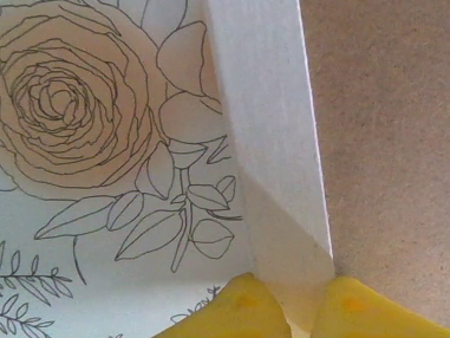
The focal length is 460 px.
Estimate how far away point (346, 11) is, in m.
0.091
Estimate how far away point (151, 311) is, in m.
0.105
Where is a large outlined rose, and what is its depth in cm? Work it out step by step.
Location: (63, 95)
Endpoints: (49, 1), (80, 197)
Size in pixels = sqrt((80 - 49)^2 + (197 - 1)^2) = 198 px
Real size: about 4.0 cm
Distance = focal length * real size / size in pixels = 460 * 4.0 / 198 = 9.3 cm
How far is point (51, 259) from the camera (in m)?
0.100
